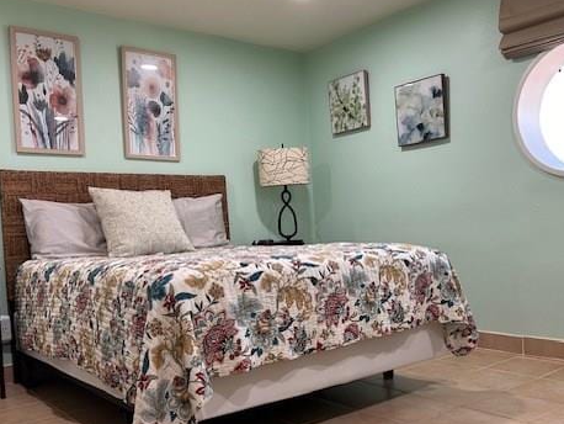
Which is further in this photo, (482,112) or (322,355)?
(482,112)

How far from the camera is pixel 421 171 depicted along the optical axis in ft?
13.3

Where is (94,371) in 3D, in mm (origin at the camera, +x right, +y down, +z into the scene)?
(-762, 650, 2379)

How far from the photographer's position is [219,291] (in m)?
2.02

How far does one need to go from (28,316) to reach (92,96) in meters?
1.56

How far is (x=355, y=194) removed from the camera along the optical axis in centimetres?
461

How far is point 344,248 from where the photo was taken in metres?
2.67

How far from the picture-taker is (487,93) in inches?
143

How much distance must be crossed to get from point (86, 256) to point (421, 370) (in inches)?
79.5

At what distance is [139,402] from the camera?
6.12 feet

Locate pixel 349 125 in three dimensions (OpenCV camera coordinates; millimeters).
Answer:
(534, -685, 4625)

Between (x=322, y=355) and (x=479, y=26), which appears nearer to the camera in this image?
(x=322, y=355)

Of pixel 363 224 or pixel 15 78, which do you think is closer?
pixel 15 78

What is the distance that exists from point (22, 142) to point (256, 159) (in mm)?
1758

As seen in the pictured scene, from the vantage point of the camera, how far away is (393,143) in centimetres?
428

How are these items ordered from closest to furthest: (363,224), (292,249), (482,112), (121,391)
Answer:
1. (121,391)
2. (292,249)
3. (482,112)
4. (363,224)

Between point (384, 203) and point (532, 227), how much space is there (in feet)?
4.01

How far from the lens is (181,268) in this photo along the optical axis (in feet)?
6.67

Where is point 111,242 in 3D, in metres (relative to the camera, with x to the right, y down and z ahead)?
(-0.99, 0.18, 3.43)

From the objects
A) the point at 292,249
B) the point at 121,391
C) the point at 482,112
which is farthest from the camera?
the point at 482,112

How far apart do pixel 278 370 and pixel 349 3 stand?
2760mm

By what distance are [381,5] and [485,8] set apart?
753 mm

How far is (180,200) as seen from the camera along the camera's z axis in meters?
4.10
